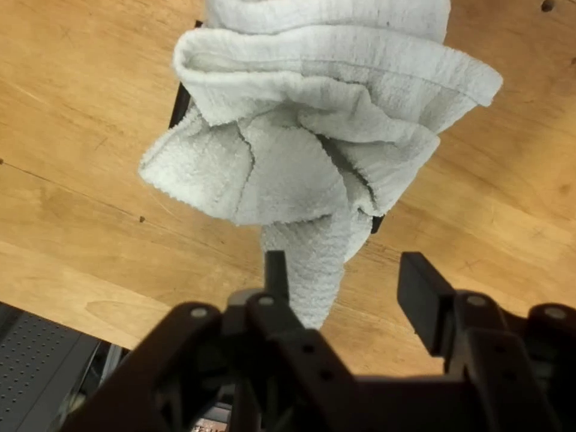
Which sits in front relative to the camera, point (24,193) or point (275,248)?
Weighing point (24,193) against point (275,248) for camera distance, the nearer is point (275,248).
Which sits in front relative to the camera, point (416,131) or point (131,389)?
Weighing point (416,131) against point (131,389) for camera distance, the nearer is point (131,389).
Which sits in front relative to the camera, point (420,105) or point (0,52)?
Weighing point (420,105) against point (0,52) for camera distance, the nearer is point (420,105).
